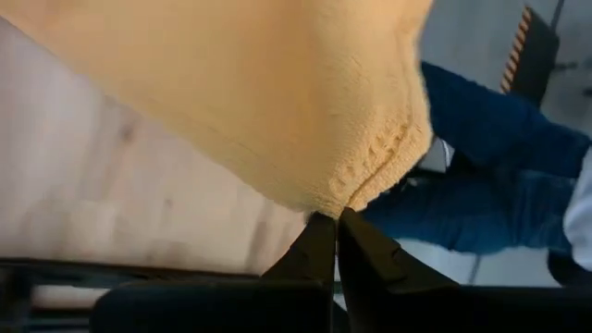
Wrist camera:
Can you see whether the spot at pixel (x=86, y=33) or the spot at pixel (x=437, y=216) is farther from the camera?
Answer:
The spot at pixel (x=437, y=216)
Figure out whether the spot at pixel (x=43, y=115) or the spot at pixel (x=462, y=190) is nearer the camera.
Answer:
The spot at pixel (x=43, y=115)
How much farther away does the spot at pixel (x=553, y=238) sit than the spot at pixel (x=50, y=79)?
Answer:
40.9 centimeters
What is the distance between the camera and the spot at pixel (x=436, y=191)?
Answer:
82.5 centimeters
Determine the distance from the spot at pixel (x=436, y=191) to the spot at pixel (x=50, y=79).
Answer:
83.6 centimeters
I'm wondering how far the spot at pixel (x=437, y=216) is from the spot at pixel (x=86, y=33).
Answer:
82.4 centimeters
